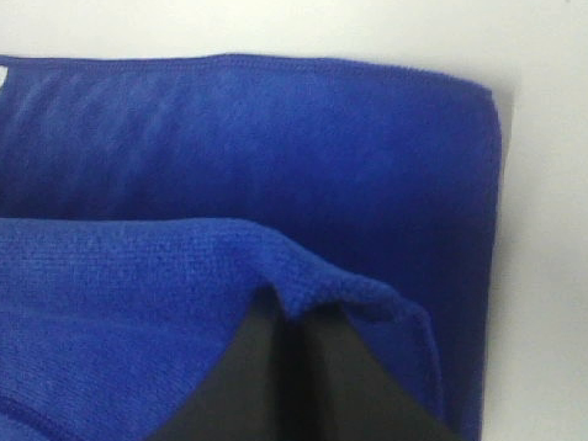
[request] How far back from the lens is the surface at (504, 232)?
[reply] It's 19.4 cm away.
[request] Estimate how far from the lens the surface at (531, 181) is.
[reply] Approximately 19.0 cm.
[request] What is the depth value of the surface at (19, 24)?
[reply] Maybe 29.5 cm.
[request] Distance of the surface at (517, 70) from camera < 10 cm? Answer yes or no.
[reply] No
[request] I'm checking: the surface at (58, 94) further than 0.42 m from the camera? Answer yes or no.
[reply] No
